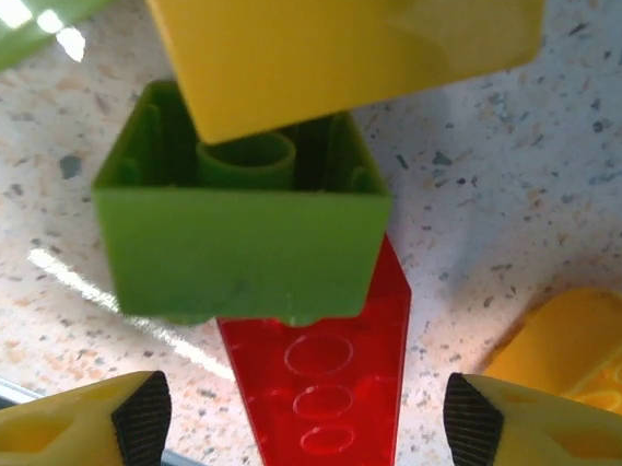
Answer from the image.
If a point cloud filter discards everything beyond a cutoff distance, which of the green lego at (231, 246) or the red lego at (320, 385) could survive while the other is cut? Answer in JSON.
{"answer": "the green lego"}
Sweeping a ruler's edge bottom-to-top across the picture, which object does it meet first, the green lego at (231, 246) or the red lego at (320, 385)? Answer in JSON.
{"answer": "the red lego"}
